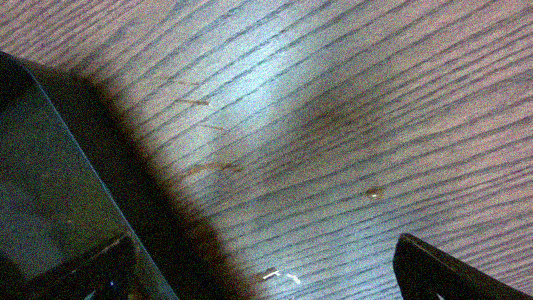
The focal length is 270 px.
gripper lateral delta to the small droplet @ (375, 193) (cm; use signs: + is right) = 6.4
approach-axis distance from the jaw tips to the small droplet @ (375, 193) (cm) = 5.9
